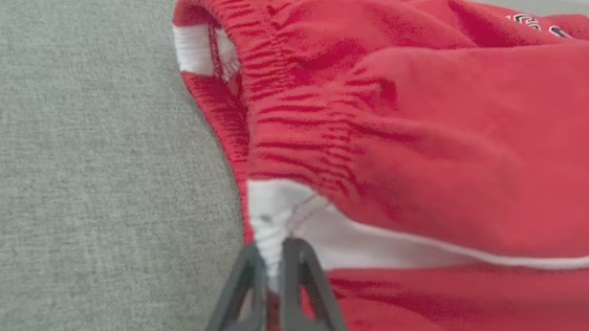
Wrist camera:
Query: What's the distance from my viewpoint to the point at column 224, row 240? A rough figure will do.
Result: 16 centimetres.
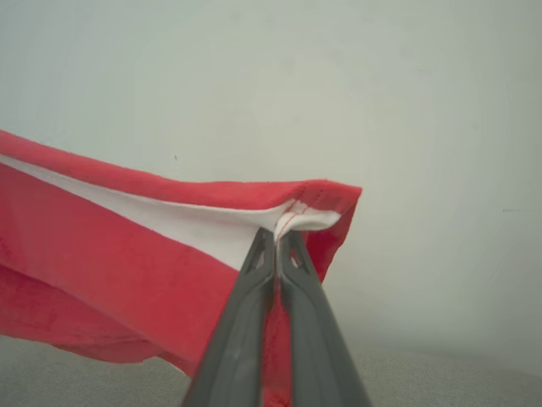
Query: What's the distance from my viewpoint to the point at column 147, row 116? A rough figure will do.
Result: 58 centimetres.
